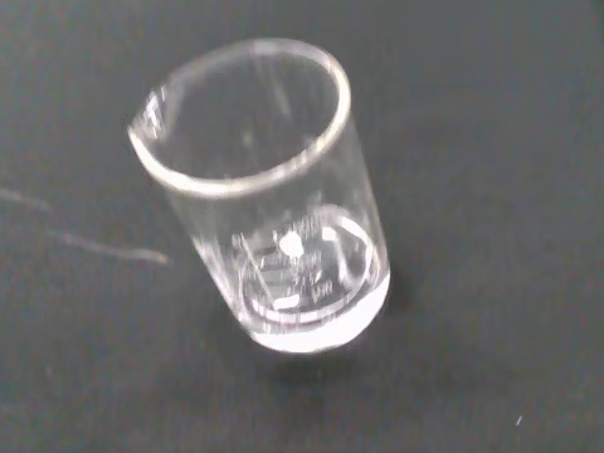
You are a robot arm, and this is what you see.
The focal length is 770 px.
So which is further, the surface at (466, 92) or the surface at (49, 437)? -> surface at (466, 92)
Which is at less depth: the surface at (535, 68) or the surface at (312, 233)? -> surface at (312, 233)
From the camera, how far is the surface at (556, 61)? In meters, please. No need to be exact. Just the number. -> 0.37
